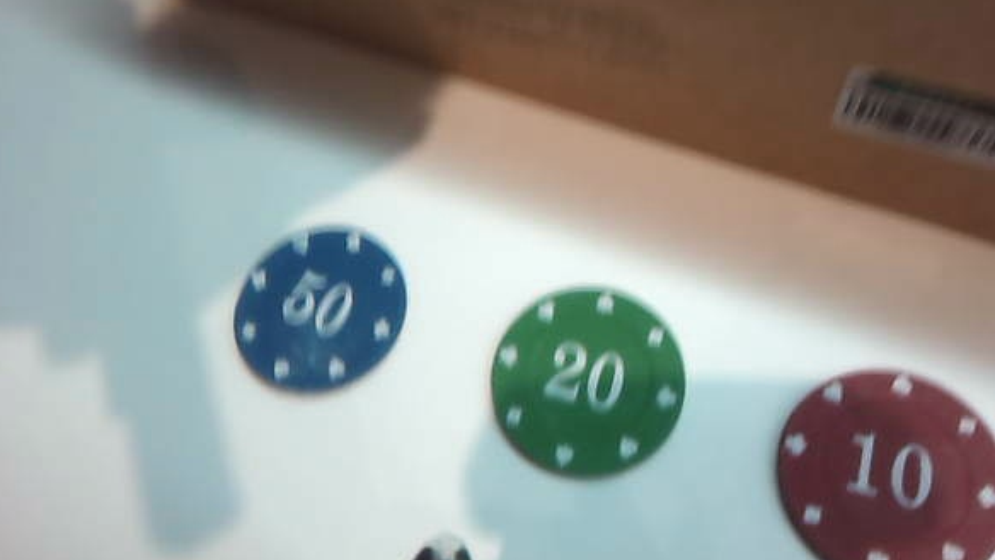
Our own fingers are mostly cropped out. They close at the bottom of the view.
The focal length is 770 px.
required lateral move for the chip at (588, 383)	right
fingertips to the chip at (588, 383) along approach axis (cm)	6
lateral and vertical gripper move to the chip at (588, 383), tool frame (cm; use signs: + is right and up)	[2, -2]
